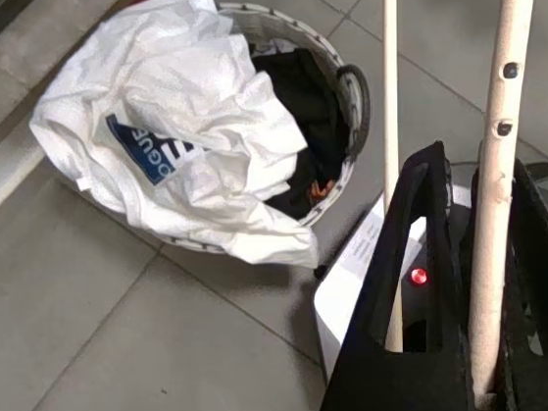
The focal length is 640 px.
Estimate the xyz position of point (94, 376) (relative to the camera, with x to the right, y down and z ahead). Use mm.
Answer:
(-315, 307, 1242)

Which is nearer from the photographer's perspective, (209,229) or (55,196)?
(209,229)

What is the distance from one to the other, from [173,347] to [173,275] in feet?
0.441

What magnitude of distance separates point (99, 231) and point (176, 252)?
14.6cm

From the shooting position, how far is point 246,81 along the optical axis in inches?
37.14

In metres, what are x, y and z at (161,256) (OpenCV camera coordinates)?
(-0.207, 0.095, 1.276)

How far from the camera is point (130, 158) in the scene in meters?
0.875

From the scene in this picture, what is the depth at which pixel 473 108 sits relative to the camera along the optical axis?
132.6cm

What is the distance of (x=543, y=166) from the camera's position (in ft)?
3.527

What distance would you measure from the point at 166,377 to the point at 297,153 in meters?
0.540

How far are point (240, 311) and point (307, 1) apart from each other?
25.86 inches

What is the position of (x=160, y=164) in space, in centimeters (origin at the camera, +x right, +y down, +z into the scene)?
(-13.6, -5.2, 82.8)

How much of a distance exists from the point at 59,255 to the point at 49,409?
27.3 centimetres

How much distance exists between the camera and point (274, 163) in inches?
36.43

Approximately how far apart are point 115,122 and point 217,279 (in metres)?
0.491

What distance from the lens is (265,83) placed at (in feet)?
3.080

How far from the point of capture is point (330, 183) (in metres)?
0.980

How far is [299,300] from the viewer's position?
4.143 ft

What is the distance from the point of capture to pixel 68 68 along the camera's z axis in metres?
0.897

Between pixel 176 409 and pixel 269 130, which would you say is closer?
pixel 269 130
